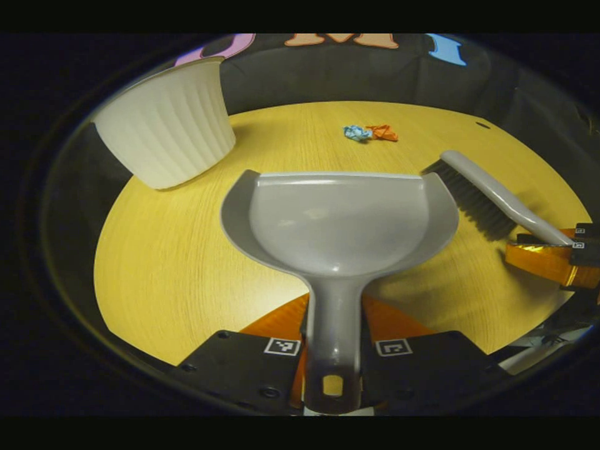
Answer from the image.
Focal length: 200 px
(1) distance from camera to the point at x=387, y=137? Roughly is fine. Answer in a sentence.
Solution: The camera sees the point at x=387, y=137 at a depth of 29 cm.
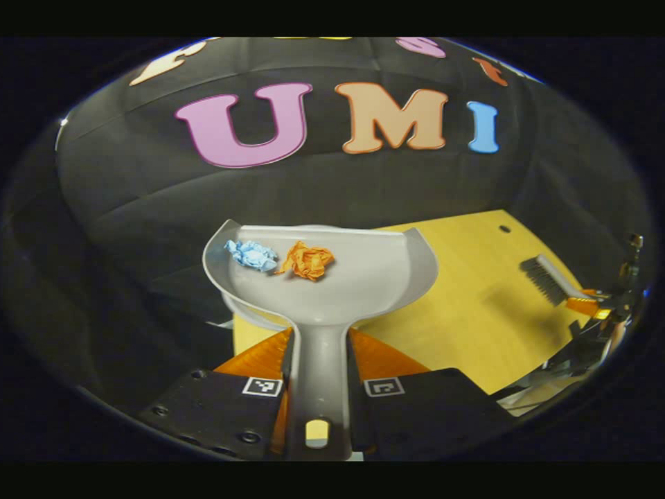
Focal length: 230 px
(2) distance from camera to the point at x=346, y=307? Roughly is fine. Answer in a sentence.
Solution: The camera sees the point at x=346, y=307 at a depth of 18 cm.
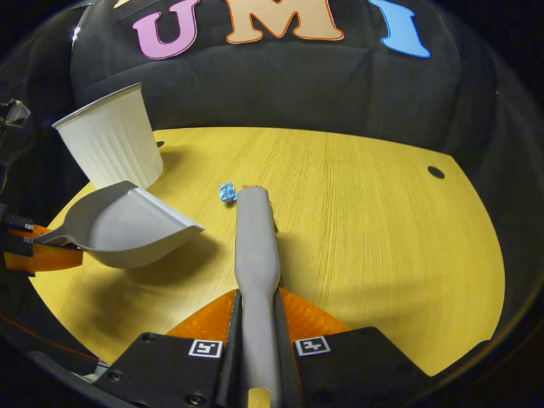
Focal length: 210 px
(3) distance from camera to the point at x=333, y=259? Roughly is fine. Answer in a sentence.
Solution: The camera sees the point at x=333, y=259 at a depth of 26 cm.
